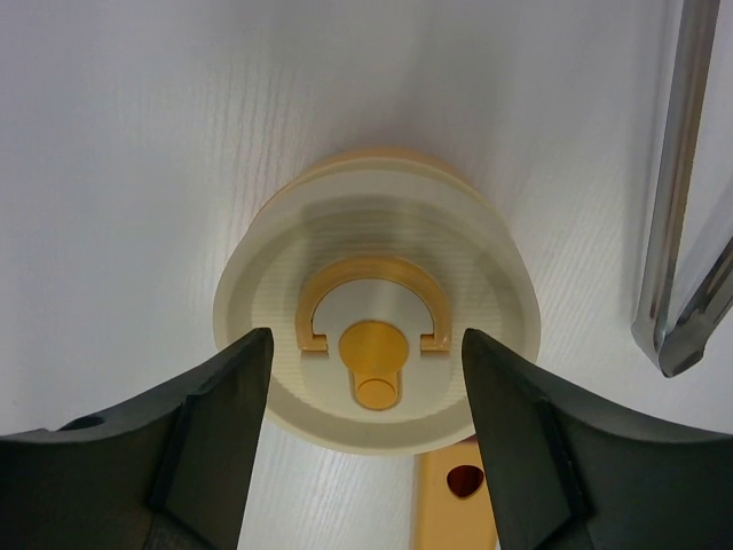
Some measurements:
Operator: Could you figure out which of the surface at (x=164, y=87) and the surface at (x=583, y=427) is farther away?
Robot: the surface at (x=164, y=87)
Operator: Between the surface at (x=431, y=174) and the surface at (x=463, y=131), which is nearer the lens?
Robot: the surface at (x=431, y=174)
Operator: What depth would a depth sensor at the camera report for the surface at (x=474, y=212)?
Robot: about 146 millimetres
